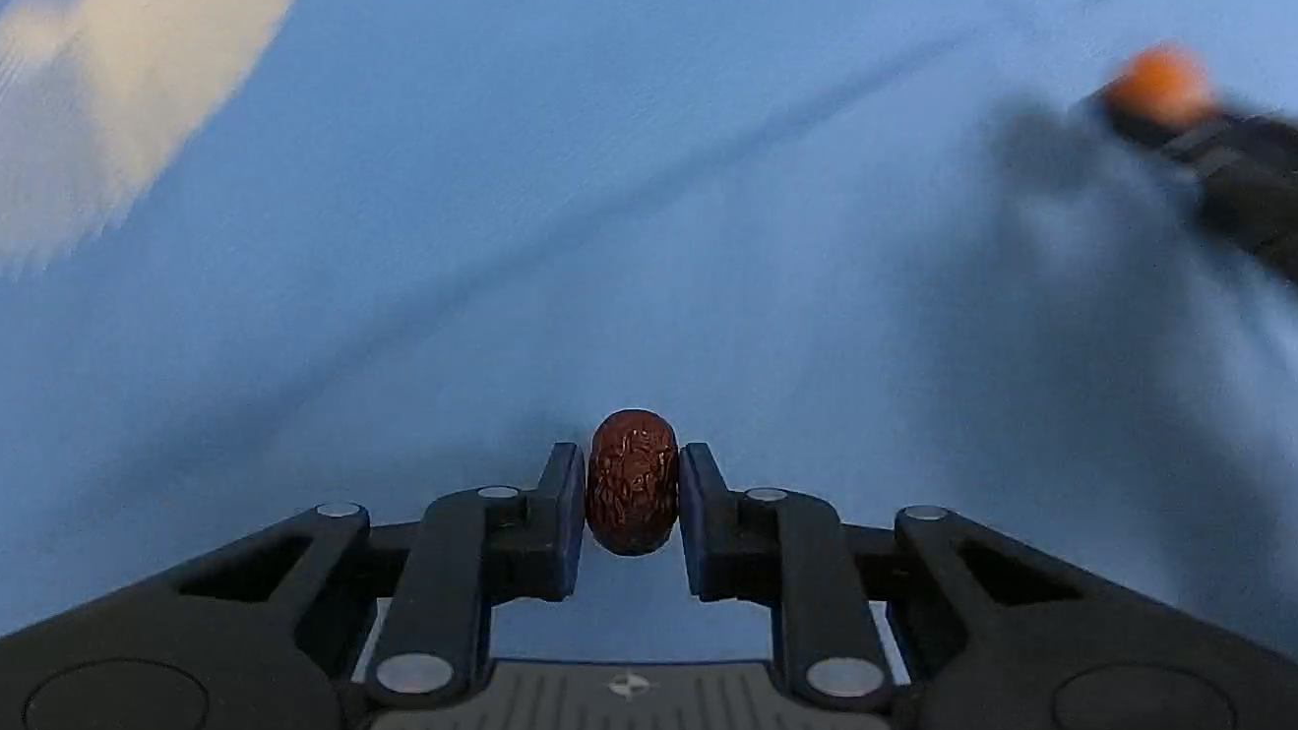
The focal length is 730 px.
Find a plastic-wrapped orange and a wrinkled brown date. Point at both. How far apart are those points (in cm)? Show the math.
Plastic-wrapped orange: at (1161, 86), depth ≈ 18.5 cm
Wrinkled brown date: at (632, 485), depth ≈ 13.1 cm
Offset across the image ≈ 19.7 cm
Depth offset = 18.5 − 13.1 = 5.4 cm
Straight-line distance = √(offset across the image² + depth offset²) = √(19.7² + 5.4²) = 20.4 cm
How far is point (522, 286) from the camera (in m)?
0.216
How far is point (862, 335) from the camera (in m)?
0.210
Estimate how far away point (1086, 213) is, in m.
0.223
